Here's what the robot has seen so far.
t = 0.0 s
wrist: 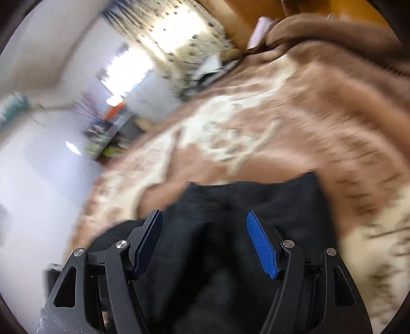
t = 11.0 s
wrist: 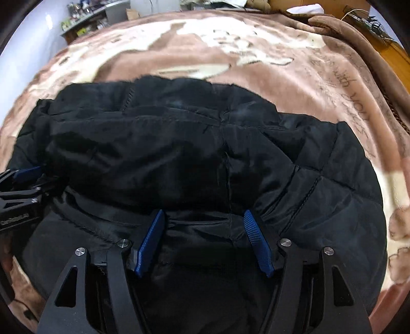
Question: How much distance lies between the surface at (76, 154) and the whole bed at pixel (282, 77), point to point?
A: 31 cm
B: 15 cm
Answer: A

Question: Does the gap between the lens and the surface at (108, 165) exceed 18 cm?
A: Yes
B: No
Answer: B

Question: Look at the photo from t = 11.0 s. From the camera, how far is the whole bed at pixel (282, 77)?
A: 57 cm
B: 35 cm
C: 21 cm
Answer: C

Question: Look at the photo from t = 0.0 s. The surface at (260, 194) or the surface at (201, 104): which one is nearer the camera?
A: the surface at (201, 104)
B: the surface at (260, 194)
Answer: B

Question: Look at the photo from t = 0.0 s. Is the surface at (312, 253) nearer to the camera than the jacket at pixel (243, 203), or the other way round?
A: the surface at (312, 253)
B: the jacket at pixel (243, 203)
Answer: A

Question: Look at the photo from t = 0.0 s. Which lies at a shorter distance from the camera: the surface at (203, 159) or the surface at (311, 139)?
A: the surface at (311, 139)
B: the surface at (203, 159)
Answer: A

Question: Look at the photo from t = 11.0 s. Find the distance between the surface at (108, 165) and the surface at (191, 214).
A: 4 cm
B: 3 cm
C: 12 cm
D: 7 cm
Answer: D

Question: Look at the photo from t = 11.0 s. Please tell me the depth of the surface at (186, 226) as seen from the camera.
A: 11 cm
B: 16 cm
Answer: A

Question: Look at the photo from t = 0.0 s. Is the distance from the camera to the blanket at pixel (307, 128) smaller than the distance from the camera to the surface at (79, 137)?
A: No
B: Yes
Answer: B

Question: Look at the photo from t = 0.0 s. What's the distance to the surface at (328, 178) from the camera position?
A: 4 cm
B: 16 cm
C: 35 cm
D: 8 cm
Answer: B

